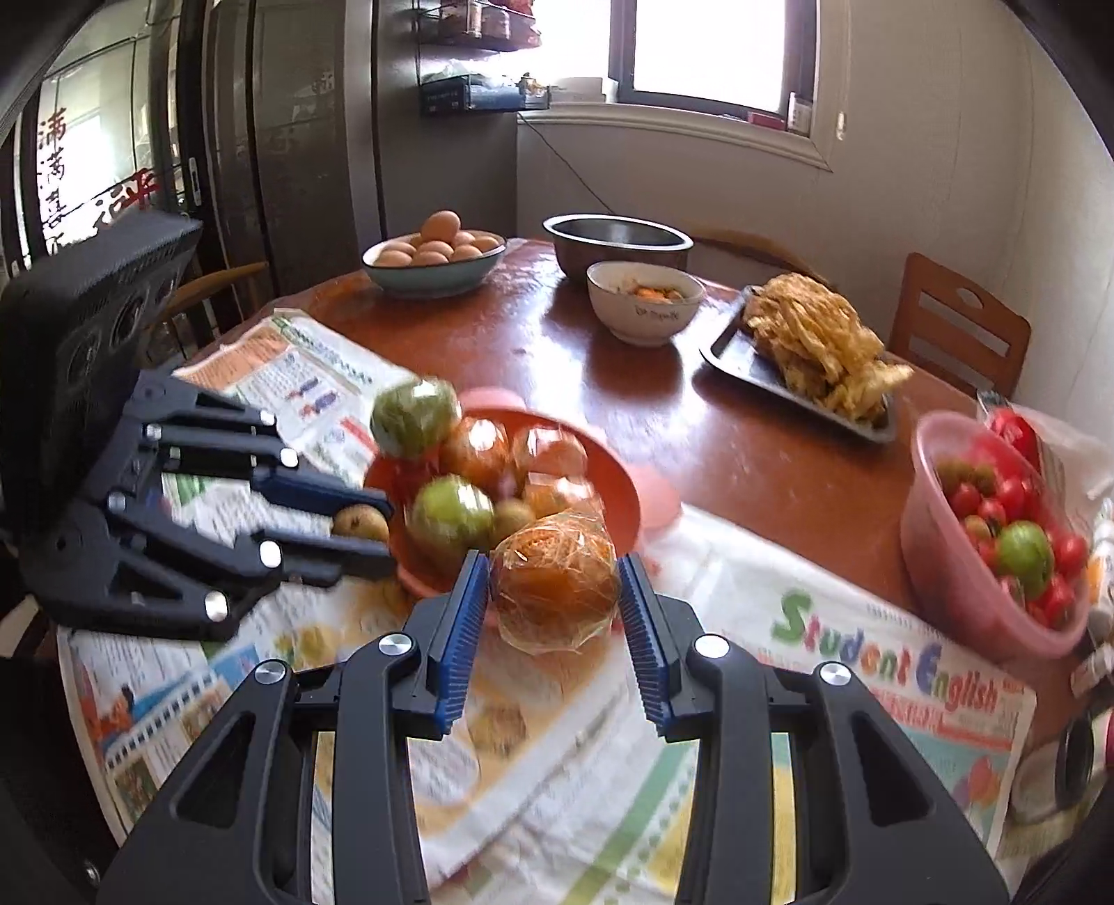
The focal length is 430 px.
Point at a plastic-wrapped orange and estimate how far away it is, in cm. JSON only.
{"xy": [555, 576], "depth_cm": 10.6}
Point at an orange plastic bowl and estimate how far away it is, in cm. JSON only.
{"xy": [609, 475], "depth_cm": 23.3}
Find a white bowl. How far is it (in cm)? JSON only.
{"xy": [640, 321], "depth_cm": 35.9}
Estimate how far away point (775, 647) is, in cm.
17.7
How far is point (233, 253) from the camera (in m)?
1.067
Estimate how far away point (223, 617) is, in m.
0.089
